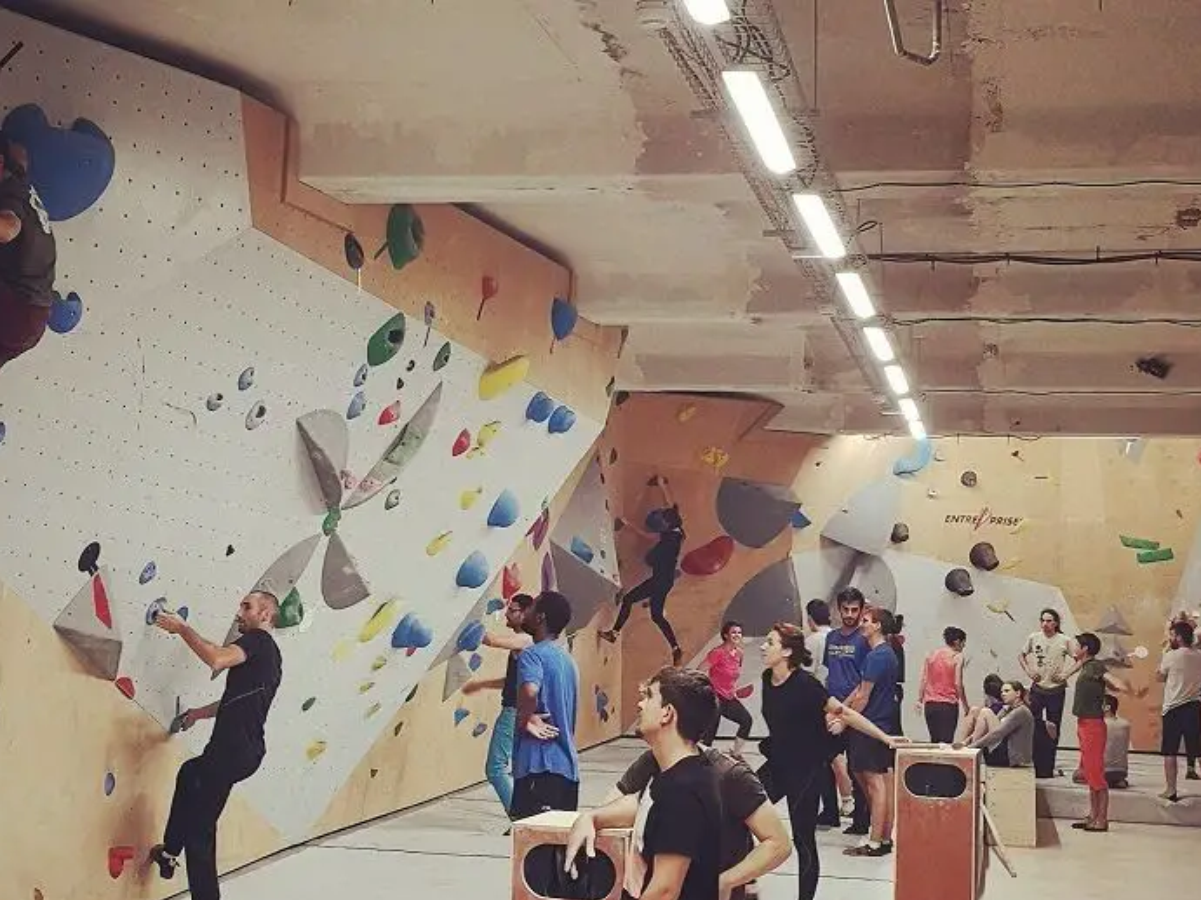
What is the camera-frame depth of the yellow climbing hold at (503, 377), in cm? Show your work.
Opposite edges: (477, 388), (529, 363)
Physical size parallel to the image plane ≈ 33.3 cm
Apparent size = √((529 − 477)² + (388 − 363)²) = 58 px
Focal length ≈ 1830 px
Depth = focal length × physical size / apparent size = 1830 × 33.3 / 58 = 1050.7 cm
